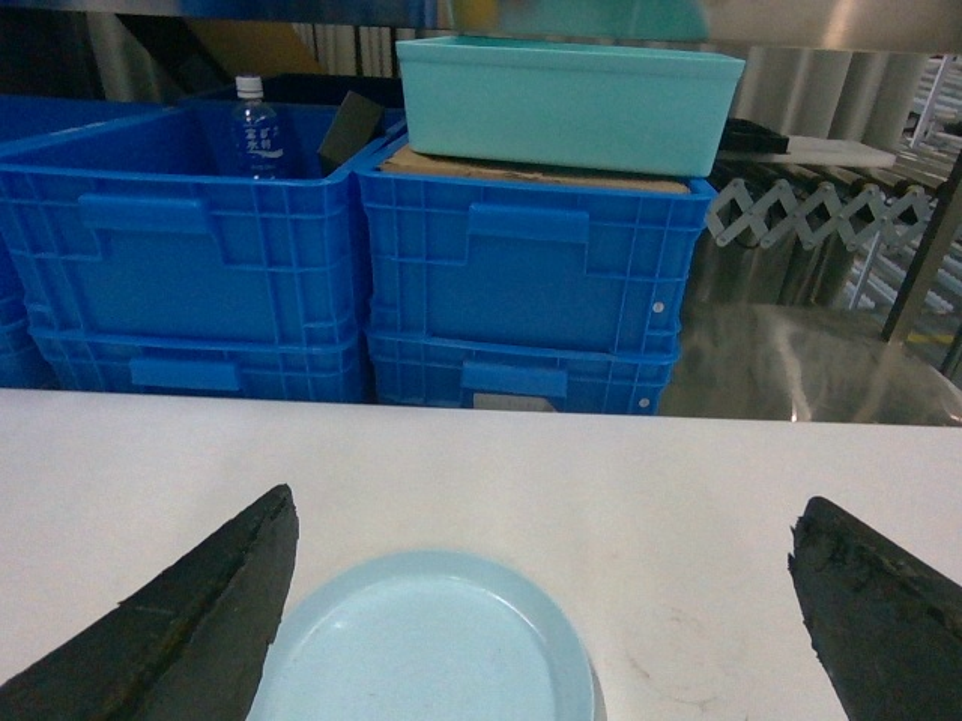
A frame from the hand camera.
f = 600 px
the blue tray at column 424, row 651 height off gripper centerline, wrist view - down: 25 centimetres
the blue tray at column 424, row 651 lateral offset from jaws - left: 5 centimetres
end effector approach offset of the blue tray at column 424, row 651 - 15 centimetres
